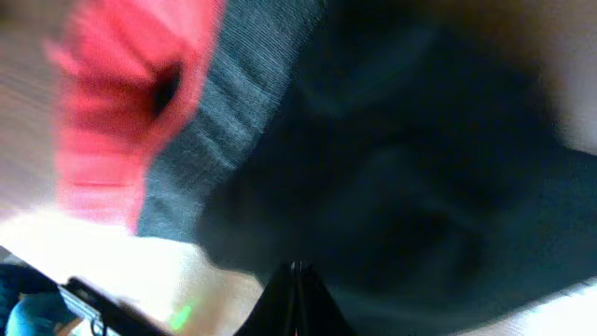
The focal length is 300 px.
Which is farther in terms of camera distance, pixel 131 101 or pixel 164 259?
pixel 164 259

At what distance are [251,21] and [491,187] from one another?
14.0cm

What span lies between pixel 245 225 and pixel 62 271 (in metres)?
0.484

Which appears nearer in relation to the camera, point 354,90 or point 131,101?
point 354,90

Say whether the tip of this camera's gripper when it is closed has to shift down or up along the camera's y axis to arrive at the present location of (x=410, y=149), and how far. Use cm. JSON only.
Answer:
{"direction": "up", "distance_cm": 4.3}

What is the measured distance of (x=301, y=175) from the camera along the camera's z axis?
0.600 ft

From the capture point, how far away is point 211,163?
19.0 centimetres

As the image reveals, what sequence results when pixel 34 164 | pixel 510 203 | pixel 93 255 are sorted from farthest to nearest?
pixel 93 255 > pixel 34 164 > pixel 510 203

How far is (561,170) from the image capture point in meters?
0.127

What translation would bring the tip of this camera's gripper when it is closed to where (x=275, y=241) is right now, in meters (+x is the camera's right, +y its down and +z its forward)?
(-0.013, 0.014, 0.103)

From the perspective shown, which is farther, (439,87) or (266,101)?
(266,101)

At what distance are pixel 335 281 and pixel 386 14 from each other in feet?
0.483

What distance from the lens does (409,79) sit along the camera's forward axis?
5.39 inches

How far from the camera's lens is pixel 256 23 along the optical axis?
0.148 m

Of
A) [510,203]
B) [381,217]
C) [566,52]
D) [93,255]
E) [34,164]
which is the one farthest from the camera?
[93,255]

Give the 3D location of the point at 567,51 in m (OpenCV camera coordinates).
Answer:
(0.100, -0.042, 0.111)

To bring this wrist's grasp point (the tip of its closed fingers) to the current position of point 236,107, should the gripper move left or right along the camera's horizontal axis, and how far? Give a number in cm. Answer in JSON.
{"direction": "left", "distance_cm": 3.3}

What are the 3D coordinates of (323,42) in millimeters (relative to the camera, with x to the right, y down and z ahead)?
(13, -60, 144)

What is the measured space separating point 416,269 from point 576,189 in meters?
0.081

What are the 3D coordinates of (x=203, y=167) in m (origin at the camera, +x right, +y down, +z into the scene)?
(-0.058, 0.000, 0.192)

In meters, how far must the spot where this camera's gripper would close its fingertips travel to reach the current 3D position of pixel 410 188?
0.090

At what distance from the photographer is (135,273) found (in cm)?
37.2

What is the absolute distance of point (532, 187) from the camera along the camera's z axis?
5.28 inches

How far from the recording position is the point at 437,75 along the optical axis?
0.131 meters

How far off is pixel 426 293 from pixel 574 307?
2.75 inches

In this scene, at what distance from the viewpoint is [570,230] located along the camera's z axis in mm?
134

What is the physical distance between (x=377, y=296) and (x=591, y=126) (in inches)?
5.06
